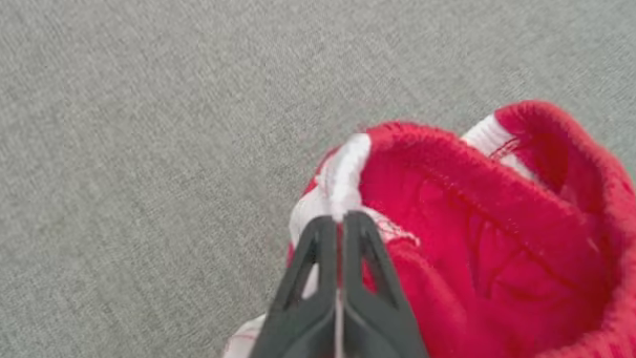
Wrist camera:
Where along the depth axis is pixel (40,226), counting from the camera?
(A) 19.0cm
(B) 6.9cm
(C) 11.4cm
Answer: A
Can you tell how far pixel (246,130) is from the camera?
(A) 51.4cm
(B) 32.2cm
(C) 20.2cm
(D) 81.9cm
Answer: C
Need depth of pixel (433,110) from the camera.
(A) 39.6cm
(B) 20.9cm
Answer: B
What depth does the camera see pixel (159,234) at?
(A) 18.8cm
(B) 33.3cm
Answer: A
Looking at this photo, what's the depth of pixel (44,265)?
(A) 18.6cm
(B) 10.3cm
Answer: A
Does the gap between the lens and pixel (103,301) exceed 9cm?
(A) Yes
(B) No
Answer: A
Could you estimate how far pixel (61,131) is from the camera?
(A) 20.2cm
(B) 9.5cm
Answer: A
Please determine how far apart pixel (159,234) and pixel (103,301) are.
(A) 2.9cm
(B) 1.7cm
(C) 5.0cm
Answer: A
